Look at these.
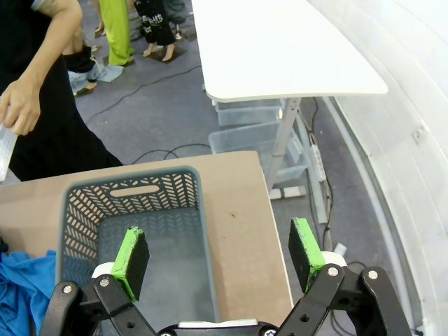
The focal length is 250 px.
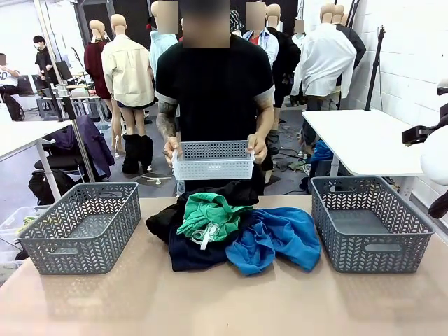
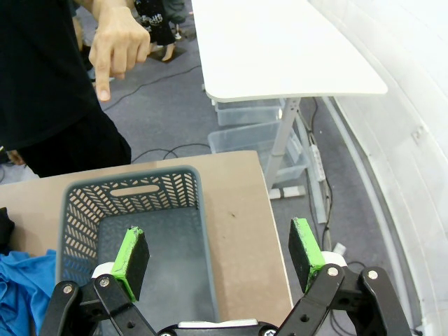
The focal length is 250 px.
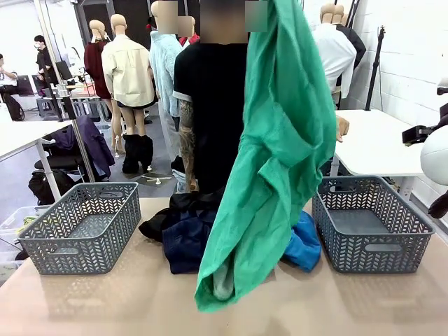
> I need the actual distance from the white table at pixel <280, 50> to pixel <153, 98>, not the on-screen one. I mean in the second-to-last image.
1.37 metres
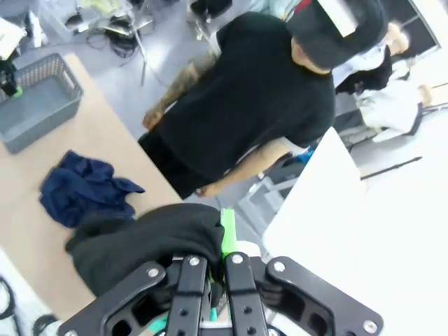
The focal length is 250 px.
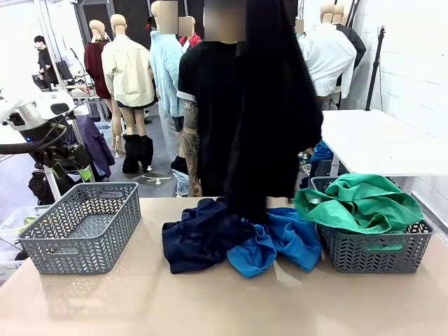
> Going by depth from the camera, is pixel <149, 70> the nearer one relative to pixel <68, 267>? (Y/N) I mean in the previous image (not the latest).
N
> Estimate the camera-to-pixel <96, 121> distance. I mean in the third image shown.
0.71 metres
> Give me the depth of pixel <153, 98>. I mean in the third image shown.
1.90 metres
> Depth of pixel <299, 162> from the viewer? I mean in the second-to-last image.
2.34 metres
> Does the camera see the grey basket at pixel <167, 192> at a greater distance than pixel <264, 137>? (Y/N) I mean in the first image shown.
N
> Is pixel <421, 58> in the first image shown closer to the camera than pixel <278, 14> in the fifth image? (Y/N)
Y
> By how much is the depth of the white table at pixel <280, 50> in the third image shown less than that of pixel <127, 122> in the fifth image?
1.03 metres
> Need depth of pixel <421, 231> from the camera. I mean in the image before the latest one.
1.53 metres
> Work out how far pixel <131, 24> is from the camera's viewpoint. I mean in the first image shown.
2.43 metres
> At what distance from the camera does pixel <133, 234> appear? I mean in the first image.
0.13 metres
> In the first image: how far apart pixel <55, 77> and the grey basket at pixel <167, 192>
0.43 metres
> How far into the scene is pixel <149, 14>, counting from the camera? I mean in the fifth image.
2.28 metres
